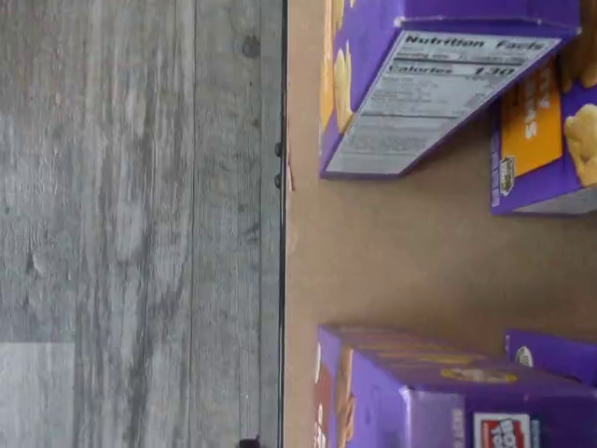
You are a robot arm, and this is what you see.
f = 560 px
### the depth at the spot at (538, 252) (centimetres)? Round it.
34 cm.

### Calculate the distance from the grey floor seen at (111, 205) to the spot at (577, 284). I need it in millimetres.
304 mm.

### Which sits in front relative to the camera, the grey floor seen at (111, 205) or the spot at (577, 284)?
The spot at (577, 284).

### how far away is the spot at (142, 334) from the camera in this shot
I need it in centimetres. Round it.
38 cm.

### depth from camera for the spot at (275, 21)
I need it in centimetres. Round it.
41 cm.

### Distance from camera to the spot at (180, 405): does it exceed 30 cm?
Yes.

